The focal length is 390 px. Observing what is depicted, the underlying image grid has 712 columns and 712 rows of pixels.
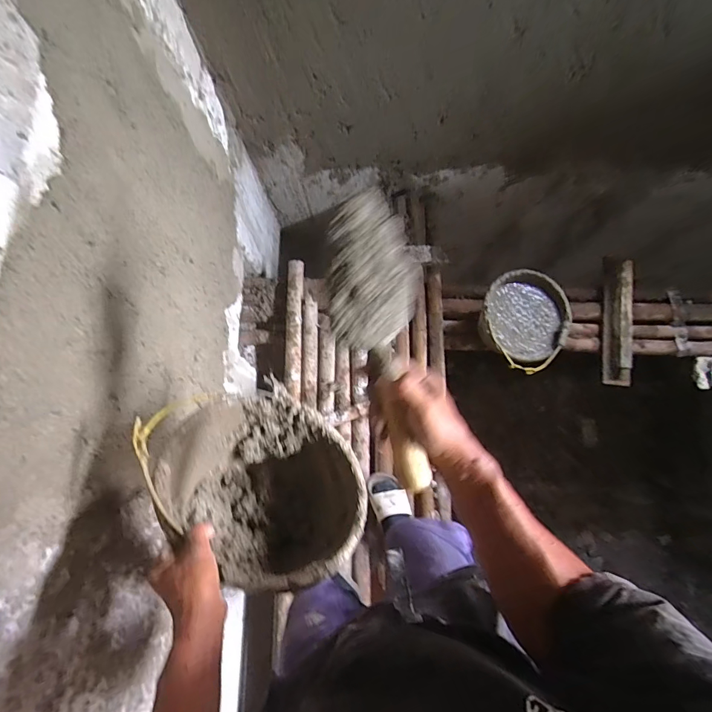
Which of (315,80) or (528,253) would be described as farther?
(528,253)

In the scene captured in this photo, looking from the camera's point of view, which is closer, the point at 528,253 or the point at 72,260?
the point at 72,260

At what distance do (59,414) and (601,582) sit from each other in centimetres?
61.0

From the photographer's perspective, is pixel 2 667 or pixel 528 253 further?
pixel 528 253

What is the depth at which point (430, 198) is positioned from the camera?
55.47 inches

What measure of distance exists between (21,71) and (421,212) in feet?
3.78

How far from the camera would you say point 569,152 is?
1.24m

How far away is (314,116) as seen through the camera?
3.671 ft

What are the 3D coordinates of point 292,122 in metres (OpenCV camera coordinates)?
(-0.187, -0.684, 1.144)

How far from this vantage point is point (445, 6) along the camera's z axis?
827 millimetres

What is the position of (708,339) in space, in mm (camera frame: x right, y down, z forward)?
(1214, -55, 1344)

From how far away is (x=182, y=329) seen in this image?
817 millimetres

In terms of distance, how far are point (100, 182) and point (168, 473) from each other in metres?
0.42

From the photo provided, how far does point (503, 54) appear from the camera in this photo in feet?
3.07

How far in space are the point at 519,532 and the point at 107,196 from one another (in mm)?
684

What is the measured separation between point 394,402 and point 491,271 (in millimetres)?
1656

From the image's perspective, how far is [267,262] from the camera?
1507mm

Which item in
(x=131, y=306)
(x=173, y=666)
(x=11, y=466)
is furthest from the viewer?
(x=131, y=306)

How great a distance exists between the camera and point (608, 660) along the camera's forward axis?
0.25 metres

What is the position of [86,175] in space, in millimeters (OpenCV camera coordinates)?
(-370, -247, 535)

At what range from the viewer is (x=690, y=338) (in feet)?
4.51

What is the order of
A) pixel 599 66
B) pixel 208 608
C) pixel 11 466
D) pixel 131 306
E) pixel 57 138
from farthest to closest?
pixel 599 66 → pixel 131 306 → pixel 57 138 → pixel 11 466 → pixel 208 608

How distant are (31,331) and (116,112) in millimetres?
379
